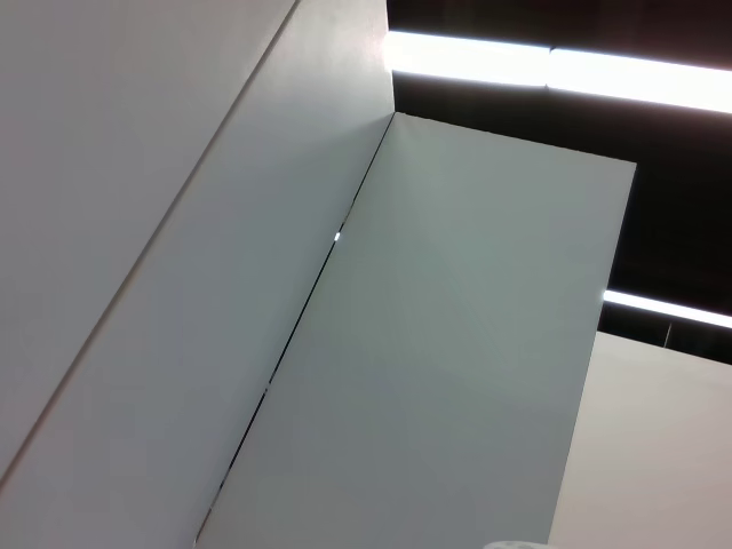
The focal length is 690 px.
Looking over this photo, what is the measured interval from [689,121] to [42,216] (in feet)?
9.916

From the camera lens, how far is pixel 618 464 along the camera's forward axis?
8.791ft

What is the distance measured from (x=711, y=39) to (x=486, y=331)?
2.257 m

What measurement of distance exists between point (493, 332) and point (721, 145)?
251.4cm

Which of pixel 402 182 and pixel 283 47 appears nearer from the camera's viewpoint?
pixel 283 47

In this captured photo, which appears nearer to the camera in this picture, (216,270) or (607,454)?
(216,270)

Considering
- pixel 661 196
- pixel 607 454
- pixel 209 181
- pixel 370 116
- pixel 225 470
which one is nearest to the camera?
pixel 209 181

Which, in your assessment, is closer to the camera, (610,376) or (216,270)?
(216,270)

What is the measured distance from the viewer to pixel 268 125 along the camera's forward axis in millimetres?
755

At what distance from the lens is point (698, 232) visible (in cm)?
347.2

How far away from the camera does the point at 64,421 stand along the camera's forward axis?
55.5cm

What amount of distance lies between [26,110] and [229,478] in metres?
0.590

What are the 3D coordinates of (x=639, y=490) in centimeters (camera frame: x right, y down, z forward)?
(104.8, 79.4, 262.1)

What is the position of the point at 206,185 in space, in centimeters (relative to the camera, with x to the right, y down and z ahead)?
(-14.5, -8.7, 66.5)

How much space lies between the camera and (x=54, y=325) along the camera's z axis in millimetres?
515

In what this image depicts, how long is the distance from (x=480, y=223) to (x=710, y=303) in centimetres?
329.3

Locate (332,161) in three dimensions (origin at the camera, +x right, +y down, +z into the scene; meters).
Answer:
(-0.037, -0.162, 0.976)

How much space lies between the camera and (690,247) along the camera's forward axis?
3.585 metres

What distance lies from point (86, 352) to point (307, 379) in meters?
0.437

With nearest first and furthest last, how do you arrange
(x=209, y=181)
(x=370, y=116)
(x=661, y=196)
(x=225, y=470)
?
(x=209, y=181) < (x=225, y=470) < (x=370, y=116) < (x=661, y=196)

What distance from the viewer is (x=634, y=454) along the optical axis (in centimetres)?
269.5

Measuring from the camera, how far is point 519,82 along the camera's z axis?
2874 mm

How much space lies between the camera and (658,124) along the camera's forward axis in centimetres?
304.3
